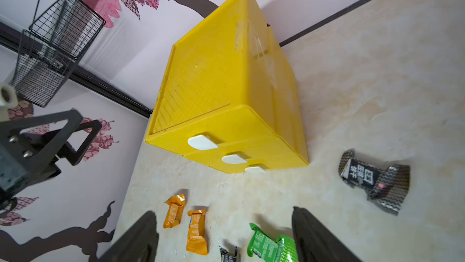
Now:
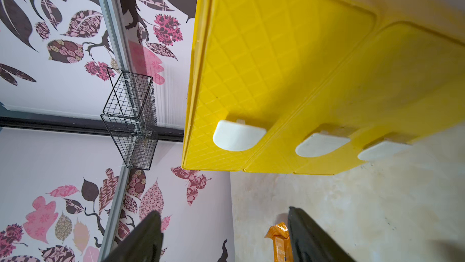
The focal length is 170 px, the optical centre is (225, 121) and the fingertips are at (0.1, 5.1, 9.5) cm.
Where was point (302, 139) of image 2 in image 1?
[228, 154]
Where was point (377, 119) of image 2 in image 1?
[259, 156]
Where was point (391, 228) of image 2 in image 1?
[242, 206]
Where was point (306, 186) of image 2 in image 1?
[209, 175]
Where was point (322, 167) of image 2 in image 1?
[225, 168]
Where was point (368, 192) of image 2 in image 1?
[240, 187]
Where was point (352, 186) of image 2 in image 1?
[234, 182]
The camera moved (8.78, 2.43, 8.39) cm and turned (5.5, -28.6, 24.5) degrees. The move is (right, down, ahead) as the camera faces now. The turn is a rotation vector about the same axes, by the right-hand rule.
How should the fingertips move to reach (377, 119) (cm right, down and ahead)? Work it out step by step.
Match in image 1: (259, 156)
Lens distortion: small, but non-square pixels can throw off triangulation
Depth by eye ≈ 12.9 cm
Right of the camera = (x − centre x) × depth / focal length = (377 − 225) × 12.9 / 170 = 11.5 cm
Down from the camera = (y − centre y) × depth / focal length = (119 − 121) × 12.9 / 170 = -0.2 cm
From the fingertips = (right, down, depth) − fingertips = (11.5, -0.2, 12.9) − (0.1, 5.1, 9.5) = (11.4, -5.3, 3.4) cm
Between the fingers? no
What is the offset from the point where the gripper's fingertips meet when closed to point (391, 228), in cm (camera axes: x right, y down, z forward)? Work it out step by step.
Match in image 1: (242, 206)
Lens distortion: small, but non-square pixels can throw off triangulation
Depth by eye ≈ 18.5 cm
Right of the camera ≈ 18.1 cm
Down from the camera ≈ 10.8 cm
From the fingertips = (right, down, depth) − fingertips = (18.1, 10.8, 18.5) − (0.1, 5.1, 9.5) = (18.0, 5.7, 9.0) cm
Between the fingers? no
